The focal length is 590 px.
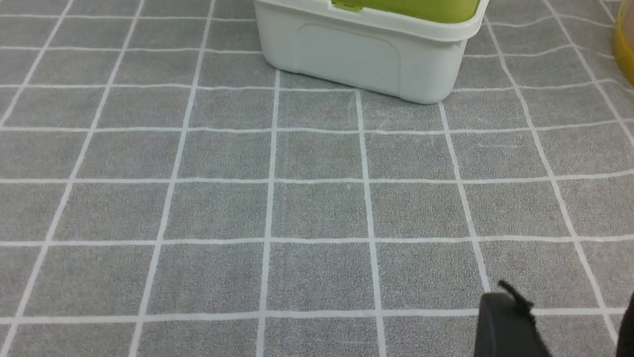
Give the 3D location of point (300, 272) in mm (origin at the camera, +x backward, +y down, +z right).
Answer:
(-271, 44, -7)

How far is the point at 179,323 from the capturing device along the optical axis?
0.821 feet

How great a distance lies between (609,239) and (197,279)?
0.664ft

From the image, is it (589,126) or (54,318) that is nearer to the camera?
(54,318)

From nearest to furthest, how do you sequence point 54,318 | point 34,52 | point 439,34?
point 54,318, point 439,34, point 34,52

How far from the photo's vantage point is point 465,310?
259 millimetres

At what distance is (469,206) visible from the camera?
0.306 meters

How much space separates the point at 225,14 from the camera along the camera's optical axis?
439mm

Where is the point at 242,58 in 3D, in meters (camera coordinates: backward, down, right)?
(-0.398, -0.080, -0.049)

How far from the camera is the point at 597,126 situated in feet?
1.179

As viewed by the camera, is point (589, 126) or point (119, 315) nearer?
point (119, 315)

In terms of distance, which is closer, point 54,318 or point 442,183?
point 54,318

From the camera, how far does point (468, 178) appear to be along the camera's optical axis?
1.055 feet

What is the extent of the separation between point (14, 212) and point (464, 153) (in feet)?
0.777

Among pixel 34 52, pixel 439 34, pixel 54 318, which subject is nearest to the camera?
pixel 54 318

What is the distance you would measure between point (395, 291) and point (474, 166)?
0.332 ft

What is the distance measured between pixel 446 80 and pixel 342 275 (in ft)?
0.488

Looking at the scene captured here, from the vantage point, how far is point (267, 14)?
0.353 m

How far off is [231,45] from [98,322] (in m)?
0.223

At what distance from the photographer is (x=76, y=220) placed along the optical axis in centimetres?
29.0

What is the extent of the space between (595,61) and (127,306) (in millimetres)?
350

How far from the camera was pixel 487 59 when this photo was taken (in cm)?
41.0

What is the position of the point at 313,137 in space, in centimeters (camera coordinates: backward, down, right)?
(-34.2, -2.4, -0.2)
